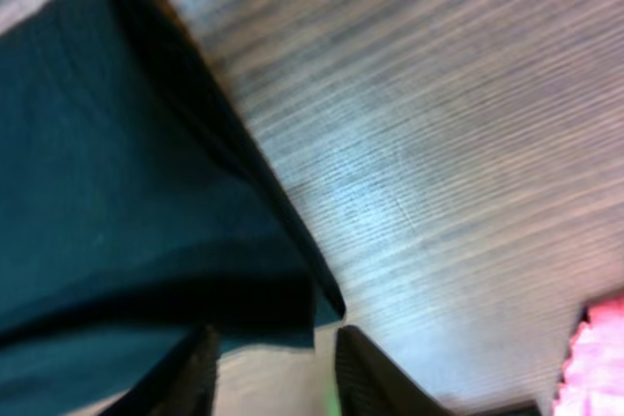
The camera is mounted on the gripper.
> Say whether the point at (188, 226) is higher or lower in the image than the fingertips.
higher
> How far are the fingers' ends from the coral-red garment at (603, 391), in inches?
11.2
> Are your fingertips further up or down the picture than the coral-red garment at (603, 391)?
up
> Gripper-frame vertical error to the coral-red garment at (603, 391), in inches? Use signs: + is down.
5.8
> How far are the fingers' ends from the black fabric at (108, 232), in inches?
3.5
